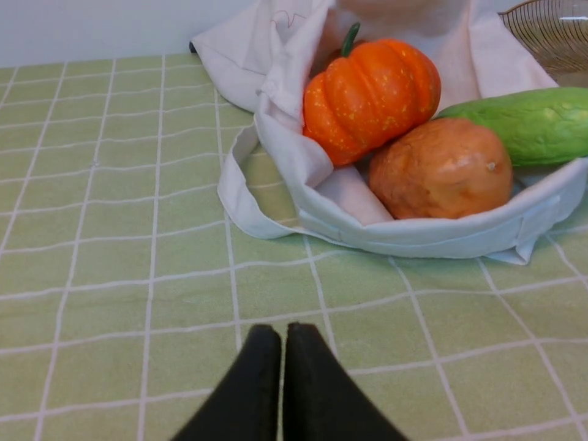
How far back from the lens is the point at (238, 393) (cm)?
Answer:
8.5 centimetres
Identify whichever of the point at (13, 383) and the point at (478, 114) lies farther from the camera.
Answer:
the point at (478, 114)
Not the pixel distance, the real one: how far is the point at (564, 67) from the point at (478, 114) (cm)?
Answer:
22.4 centimetres
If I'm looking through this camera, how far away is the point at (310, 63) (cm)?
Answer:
32.3 centimetres
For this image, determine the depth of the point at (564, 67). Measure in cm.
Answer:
49.3 centimetres
